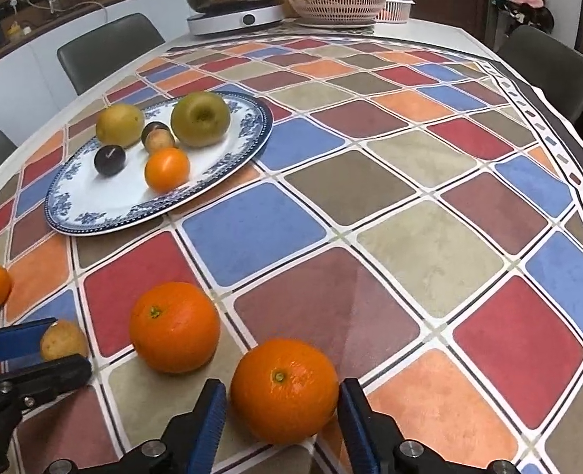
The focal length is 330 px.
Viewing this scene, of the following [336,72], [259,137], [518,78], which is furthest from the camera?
[518,78]

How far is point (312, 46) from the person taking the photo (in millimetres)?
509

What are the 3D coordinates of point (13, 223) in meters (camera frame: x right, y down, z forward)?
(-0.287, -0.032, 0.250)

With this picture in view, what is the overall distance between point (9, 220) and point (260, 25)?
2.231 feet

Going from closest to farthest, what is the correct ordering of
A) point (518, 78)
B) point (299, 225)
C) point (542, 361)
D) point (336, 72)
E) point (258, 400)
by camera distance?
point (258, 400)
point (542, 361)
point (299, 225)
point (336, 72)
point (518, 78)

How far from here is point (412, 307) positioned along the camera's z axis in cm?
15.0

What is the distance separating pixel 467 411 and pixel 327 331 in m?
0.075

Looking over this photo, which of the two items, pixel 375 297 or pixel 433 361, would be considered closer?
pixel 433 361

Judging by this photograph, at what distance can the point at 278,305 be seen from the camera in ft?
0.512

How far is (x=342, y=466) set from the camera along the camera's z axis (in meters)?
0.102

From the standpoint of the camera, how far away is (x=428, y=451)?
6.6 cm

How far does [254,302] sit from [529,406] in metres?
0.148

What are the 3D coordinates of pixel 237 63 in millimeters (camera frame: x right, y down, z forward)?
(-81, -279, 461)

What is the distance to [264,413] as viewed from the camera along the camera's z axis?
3.75 inches

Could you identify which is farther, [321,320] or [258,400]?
[321,320]

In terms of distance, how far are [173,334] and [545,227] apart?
0.807 ft

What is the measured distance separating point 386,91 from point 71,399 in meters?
0.399

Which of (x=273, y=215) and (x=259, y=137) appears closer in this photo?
(x=273, y=215)

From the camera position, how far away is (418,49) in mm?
508

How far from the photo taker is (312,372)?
0.102m

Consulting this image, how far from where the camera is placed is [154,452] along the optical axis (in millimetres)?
65

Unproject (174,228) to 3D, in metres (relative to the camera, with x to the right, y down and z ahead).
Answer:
(-0.075, -0.007, 0.202)

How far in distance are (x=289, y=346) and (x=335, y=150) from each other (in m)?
0.178
